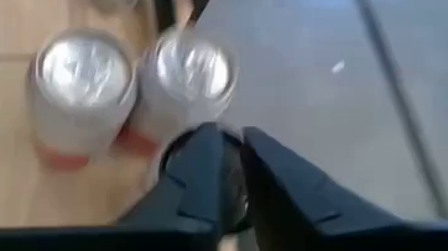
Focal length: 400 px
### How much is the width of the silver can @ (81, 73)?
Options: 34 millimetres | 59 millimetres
59 millimetres

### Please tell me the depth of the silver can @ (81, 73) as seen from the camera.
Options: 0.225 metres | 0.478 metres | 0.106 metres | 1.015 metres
0.225 metres

